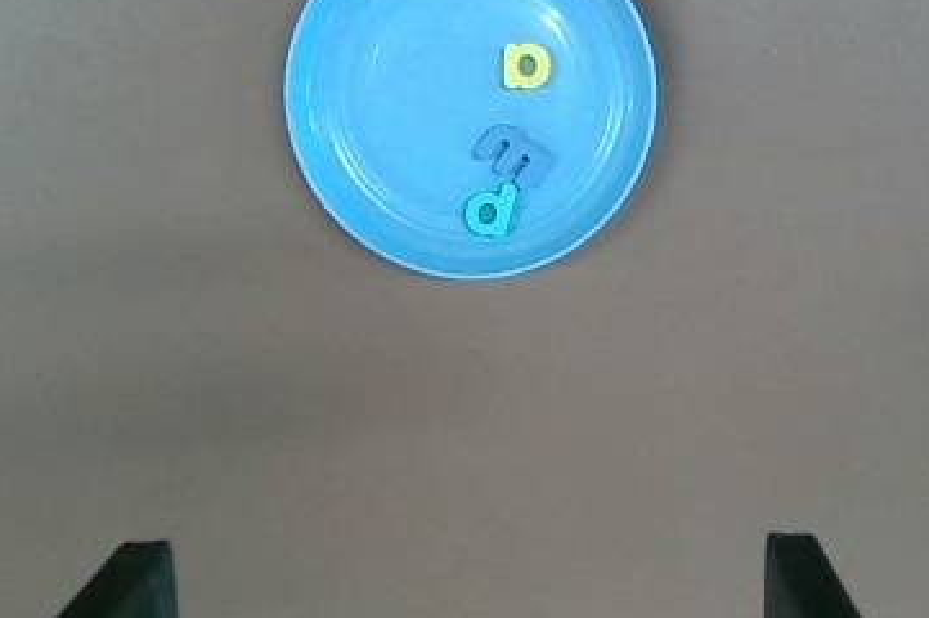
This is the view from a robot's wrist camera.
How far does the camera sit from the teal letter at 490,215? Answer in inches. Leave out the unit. 21.8
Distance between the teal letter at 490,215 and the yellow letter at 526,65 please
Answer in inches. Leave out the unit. 3.3
